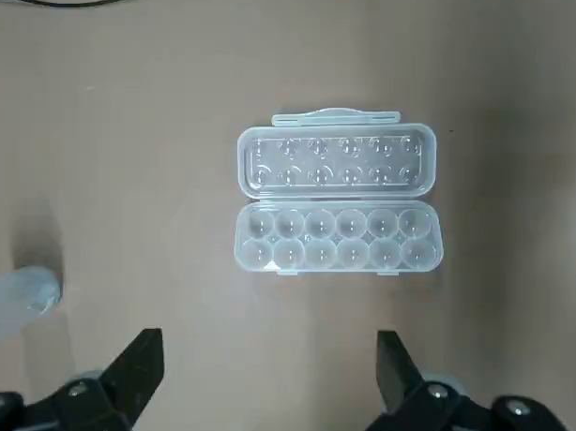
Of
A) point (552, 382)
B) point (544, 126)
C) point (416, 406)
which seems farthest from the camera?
point (552, 382)

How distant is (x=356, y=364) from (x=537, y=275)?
0.321 metres

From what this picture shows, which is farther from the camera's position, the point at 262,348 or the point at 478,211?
the point at 262,348

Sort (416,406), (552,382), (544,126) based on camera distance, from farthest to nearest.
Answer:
(552,382) > (544,126) > (416,406)

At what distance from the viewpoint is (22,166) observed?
2.038 ft

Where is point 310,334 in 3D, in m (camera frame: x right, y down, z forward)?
(0.039, 0.201, 0.610)

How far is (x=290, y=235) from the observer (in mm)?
575

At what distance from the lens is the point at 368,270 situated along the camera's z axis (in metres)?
0.558

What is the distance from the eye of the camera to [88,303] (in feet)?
2.108

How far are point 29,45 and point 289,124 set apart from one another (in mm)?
447

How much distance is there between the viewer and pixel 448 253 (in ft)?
1.889

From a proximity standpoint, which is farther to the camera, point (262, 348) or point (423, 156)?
point (262, 348)

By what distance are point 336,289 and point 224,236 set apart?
0.669 feet

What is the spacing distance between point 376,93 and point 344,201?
175 mm

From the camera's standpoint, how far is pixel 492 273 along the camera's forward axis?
22.55 inches

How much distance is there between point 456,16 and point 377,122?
194 mm

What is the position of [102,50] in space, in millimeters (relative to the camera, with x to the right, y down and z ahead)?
(-298, -267, 586)

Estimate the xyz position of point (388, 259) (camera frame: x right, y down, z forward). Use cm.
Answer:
(15.5, 6.7, 55.6)

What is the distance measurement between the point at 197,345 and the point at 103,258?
0.222 meters

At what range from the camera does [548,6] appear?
0.524 meters

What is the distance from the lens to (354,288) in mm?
596

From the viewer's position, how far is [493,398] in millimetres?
591

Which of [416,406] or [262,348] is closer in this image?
[416,406]
